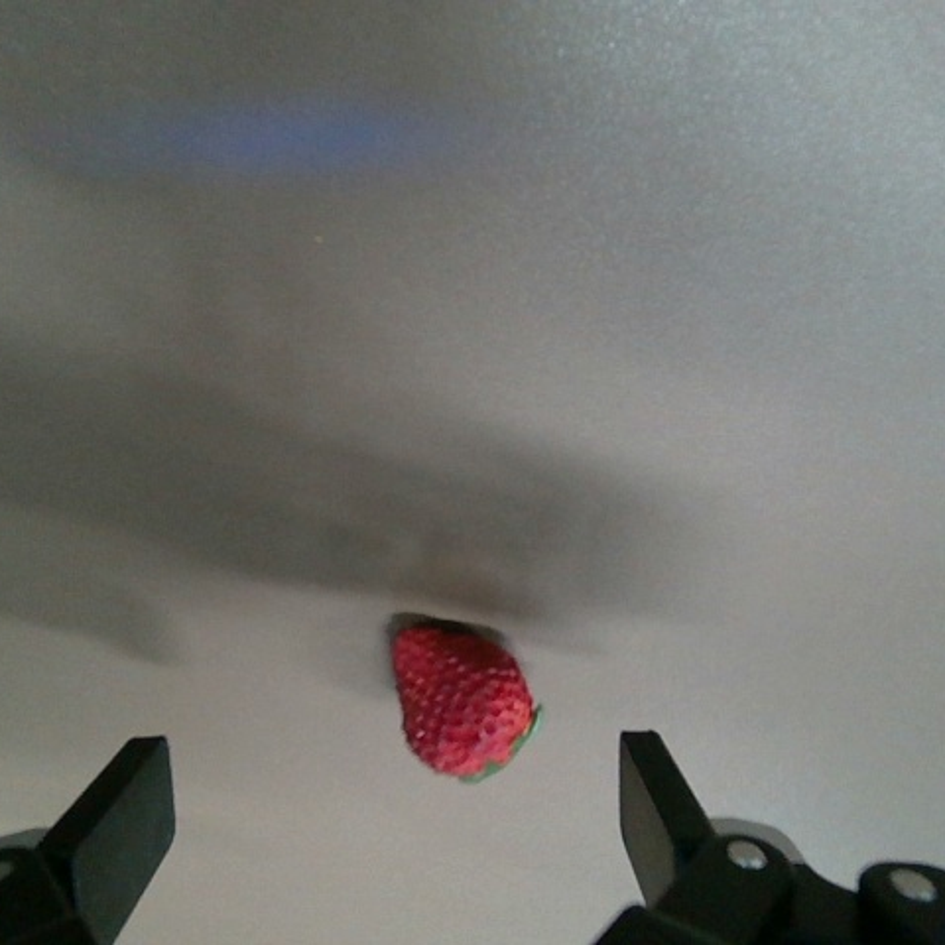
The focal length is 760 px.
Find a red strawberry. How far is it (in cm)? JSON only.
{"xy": [471, 713], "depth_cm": 17.2}
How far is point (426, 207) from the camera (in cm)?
13.0
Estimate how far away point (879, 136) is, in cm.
12.7
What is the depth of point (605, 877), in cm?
25.3
